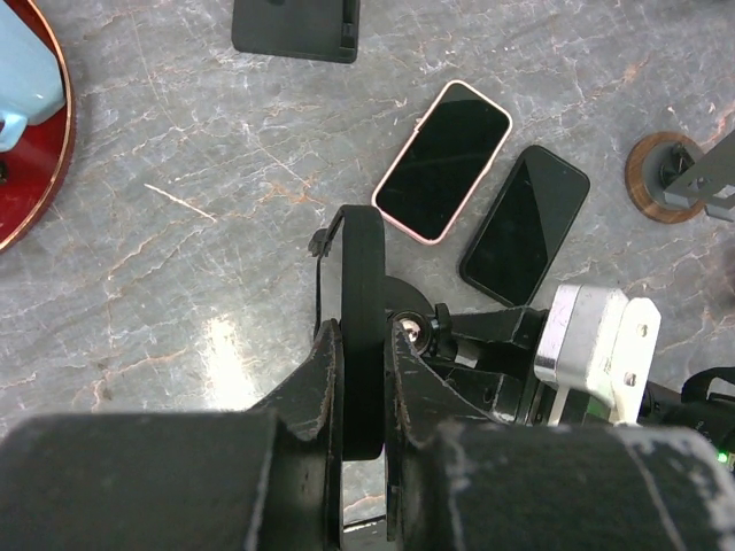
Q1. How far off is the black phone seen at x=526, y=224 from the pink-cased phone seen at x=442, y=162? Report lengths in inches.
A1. 3.9 in

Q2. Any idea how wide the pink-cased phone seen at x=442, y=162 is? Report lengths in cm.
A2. 7.3 cm

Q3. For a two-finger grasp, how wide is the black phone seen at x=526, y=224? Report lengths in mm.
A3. 77 mm

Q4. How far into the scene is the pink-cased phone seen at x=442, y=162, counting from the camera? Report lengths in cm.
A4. 41.6 cm

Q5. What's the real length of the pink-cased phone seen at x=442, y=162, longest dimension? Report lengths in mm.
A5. 148 mm

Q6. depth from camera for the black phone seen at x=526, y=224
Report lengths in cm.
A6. 42.6 cm

